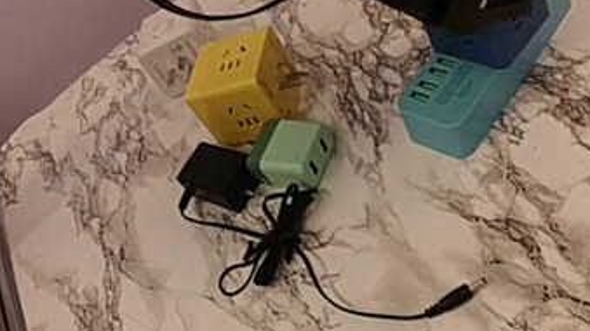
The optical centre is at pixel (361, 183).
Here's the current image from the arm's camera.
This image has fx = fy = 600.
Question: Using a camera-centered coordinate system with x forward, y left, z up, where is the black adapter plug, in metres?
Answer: [0.396, 0.099, 0.006]

